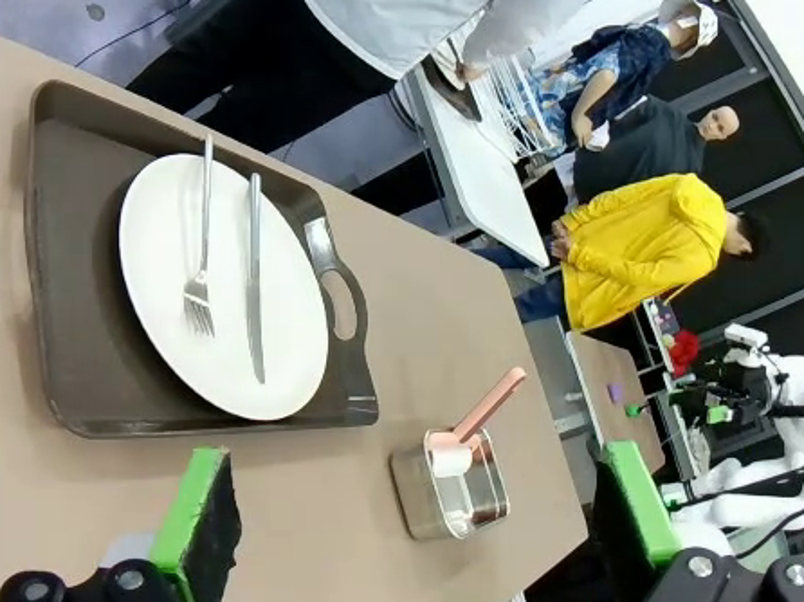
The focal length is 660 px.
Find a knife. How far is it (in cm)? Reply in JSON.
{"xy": [255, 179], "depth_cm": 64.3}
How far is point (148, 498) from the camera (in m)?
0.423
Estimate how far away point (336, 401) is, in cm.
66.4
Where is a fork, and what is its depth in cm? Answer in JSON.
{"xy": [199, 316], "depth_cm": 52.6}
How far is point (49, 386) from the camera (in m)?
0.371
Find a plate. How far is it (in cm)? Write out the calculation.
Position in the image: (163, 199)
Endpoints: (152, 165), (294, 409)
Apparent size = sqrt((294 - 152)^2 + (409 - 165)^2) = 282 px
True size: about 24.9 cm
Distance from the camera = focal length * true size / apparent size = 660 * 24.9 / 282 = 58.3 cm
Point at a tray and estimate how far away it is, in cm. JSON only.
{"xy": [110, 388], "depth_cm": 43.4}
